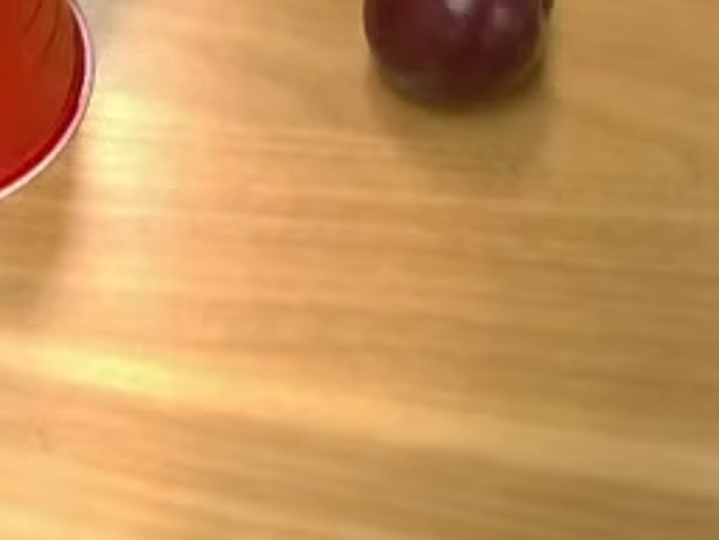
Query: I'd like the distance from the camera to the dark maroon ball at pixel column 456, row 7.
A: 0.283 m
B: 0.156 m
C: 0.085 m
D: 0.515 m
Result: A
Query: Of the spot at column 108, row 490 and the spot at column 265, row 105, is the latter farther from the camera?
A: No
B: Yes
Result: B
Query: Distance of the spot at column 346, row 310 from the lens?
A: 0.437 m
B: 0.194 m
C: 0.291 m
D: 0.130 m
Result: C
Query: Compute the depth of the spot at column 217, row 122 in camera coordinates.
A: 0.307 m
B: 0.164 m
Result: A
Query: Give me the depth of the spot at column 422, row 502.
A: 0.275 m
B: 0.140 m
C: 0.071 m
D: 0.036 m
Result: A
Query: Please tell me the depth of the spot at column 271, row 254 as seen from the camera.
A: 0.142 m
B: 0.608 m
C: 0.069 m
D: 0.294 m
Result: D
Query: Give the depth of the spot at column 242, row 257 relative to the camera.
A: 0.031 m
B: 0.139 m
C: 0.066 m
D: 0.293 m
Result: D
